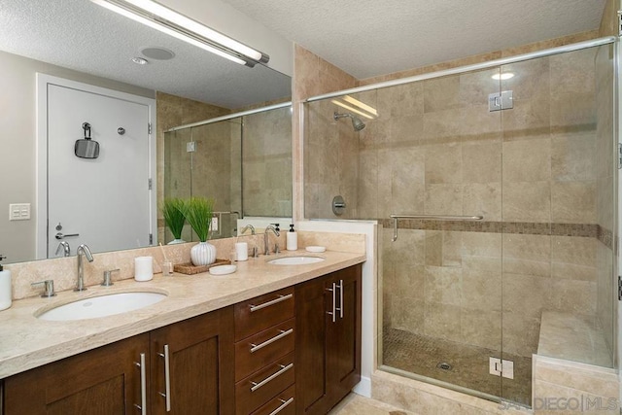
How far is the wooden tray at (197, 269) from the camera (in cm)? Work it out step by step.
Edges: (173, 270), (230, 263)
Real span ≈ 29.4 cm
Apparent span = √((230 - 173)² + (270 - 263)²) = 57 px
Focal length ≈ 340 px
Distance from the camera = focal length · real span / apparent span = 340 · 29.4 / 57 = 175.4 cm
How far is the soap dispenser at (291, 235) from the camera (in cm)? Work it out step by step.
Edges: (292, 223), (291, 250)
Real span ≈ 20.0 cm
Apparent span = √((292 - 291)² + (250 - 223)²) = 27 px
Distance from the camera = focal length · real span / apparent span = 340 · 20.0 / 27 = 251.9 cm
